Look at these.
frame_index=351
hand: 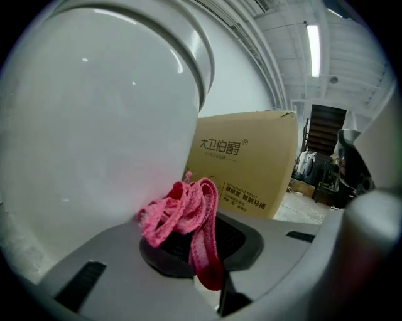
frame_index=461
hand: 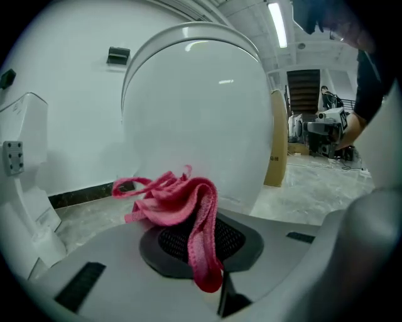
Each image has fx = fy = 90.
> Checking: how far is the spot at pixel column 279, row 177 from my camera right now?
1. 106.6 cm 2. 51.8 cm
2
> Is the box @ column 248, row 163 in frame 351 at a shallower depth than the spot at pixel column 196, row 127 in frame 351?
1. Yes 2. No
1
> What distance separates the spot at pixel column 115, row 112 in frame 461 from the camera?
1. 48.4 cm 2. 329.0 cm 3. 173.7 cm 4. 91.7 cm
1
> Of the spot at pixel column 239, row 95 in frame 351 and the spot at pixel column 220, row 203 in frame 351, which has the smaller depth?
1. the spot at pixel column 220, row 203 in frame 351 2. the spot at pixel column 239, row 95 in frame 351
1
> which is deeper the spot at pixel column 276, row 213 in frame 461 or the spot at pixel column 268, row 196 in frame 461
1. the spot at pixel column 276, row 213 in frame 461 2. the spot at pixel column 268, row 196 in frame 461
2
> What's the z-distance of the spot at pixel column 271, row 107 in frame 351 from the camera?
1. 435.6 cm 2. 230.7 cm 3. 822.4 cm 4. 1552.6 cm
2
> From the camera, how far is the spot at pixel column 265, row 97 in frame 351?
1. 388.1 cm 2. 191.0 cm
2
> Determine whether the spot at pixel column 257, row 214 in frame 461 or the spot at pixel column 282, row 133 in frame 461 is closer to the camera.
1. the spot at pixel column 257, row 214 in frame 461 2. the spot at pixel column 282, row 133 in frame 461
1
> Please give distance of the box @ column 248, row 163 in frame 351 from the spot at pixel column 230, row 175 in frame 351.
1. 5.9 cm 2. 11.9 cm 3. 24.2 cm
2
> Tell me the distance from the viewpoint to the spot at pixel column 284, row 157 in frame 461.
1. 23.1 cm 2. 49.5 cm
2
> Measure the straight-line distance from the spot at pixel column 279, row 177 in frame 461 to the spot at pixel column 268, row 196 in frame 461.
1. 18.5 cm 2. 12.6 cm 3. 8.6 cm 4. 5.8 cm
1
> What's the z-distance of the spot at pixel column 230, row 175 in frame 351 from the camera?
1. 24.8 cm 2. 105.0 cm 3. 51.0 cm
3
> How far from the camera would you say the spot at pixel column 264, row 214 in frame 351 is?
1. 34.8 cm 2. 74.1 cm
1
